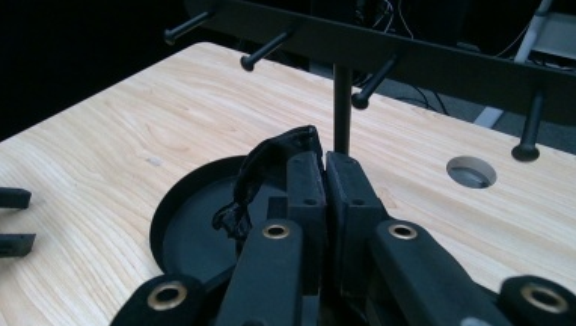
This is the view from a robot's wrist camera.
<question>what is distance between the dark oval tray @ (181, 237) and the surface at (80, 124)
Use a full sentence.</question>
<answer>The direct distance between the dark oval tray @ (181, 237) and the surface at (80, 124) works out to 292 mm.</answer>
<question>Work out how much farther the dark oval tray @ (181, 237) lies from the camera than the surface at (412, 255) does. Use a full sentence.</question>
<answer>The dark oval tray @ (181, 237) is farther from the camera than the surface at (412, 255) by 258 mm.</answer>
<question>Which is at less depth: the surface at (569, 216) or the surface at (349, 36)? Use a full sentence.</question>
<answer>Between the surface at (569, 216) and the surface at (349, 36), the one closer to the camera is the surface at (349, 36).</answer>
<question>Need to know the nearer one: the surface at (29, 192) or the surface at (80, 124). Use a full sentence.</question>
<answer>Comparing the surface at (29, 192) with the surface at (80, 124), the nearer to the camera is the surface at (29, 192).</answer>
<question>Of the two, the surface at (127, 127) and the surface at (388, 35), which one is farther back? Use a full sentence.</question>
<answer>Of the surface at (127, 127) and the surface at (388, 35), the more remote from the camera is the surface at (127, 127).</answer>
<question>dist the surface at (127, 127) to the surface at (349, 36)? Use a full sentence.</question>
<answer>The straight-line distance between the surface at (127, 127) and the surface at (349, 36) is 394 mm.</answer>
